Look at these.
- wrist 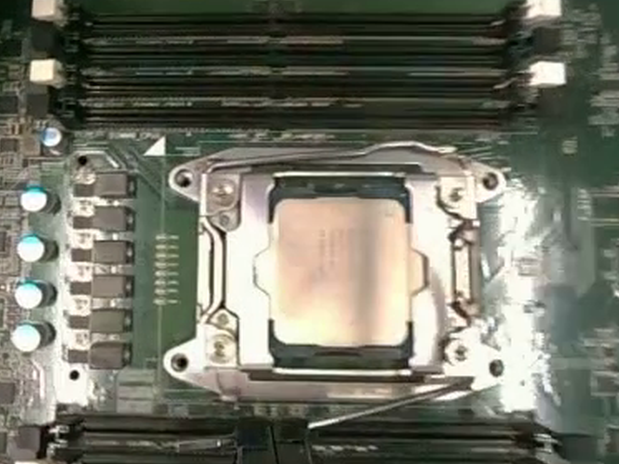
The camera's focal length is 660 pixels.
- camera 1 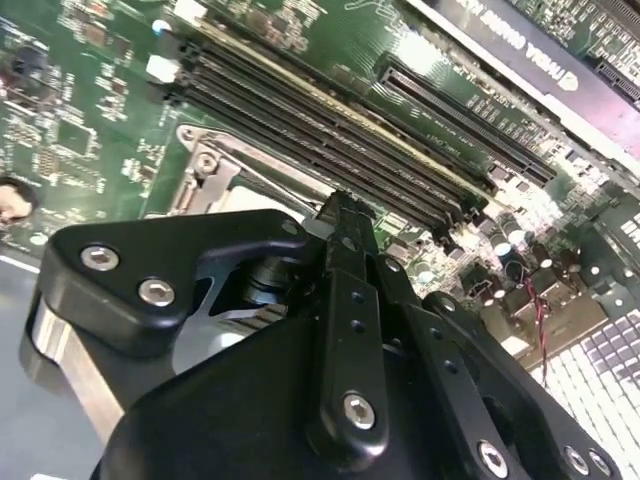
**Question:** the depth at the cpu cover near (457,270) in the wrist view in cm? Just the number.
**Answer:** 20.1

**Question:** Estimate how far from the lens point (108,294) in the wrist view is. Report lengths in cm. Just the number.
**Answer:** 19.0

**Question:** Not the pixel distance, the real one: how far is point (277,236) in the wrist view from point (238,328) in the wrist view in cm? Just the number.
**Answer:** 3.0

